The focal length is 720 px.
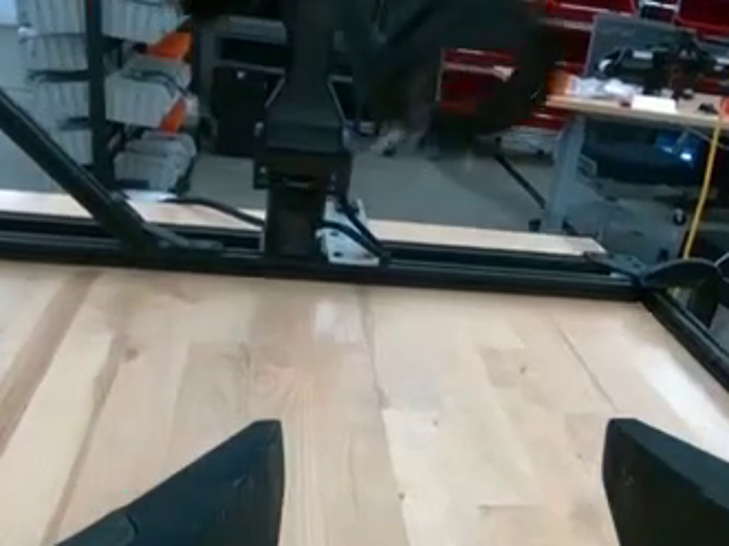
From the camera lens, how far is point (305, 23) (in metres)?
0.595

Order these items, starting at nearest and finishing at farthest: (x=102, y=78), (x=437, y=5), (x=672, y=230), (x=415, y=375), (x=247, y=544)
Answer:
(x=247, y=544) → (x=437, y=5) → (x=415, y=375) → (x=102, y=78) → (x=672, y=230)

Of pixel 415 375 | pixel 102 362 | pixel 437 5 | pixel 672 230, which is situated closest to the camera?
pixel 437 5

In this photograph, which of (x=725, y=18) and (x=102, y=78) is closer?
(x=102, y=78)

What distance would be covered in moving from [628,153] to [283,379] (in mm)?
2849

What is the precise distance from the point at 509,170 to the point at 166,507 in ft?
13.215

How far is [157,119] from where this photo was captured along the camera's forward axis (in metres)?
2.683

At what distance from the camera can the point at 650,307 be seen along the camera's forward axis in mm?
696

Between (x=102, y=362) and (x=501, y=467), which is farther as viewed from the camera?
(x=102, y=362)

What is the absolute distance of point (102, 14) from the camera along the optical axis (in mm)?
2372

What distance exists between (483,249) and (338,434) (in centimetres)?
35.5

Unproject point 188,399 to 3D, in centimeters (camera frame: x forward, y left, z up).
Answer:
(47.6, 11.9, -8.6)

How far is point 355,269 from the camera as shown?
0.676 metres

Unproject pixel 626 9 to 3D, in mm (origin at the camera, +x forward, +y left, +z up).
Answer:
(3742, -1358, 1356)

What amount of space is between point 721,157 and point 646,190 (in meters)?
0.500

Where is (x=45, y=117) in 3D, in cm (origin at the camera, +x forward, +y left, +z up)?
(252.3, 111.5, 53.8)

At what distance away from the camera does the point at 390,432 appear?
0.469 meters

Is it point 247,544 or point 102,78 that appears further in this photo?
point 102,78

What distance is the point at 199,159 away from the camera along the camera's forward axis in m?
3.647

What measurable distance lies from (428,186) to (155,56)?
4.772ft

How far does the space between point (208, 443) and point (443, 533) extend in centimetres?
15.5

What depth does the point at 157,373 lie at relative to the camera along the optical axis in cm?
49.9

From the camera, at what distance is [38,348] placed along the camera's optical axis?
51.0 cm
